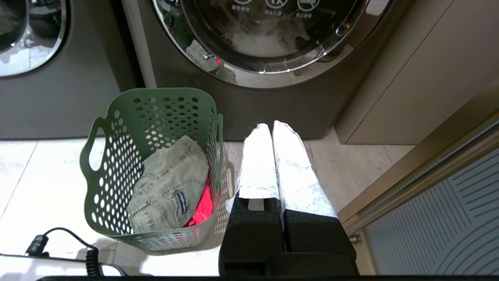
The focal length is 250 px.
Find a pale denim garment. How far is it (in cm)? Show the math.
Position in the image: (168, 188)
Opposite edges: (141, 176), (199, 199)
Size in the image = √((199 − 141)² + (199 − 176)²) = 62 px
True size ≈ 18.9 cm
Depth = focal length × true size ÷ size in the image = 250 × 18.9 ÷ 62 = 76.2 cm
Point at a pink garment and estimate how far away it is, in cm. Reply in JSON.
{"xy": [203, 211], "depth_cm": 73.5}
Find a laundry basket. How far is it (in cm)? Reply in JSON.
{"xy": [154, 115], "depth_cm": 77.9}
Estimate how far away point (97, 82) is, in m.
0.749
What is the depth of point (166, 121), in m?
0.808
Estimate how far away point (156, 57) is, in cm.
69.1
